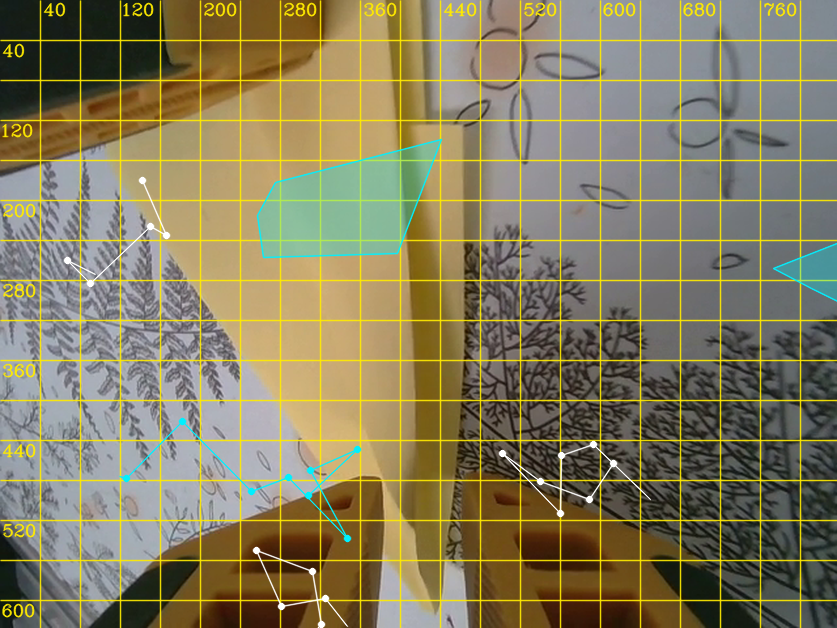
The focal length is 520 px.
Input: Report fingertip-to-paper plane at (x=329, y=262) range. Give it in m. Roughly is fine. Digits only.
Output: 0.05
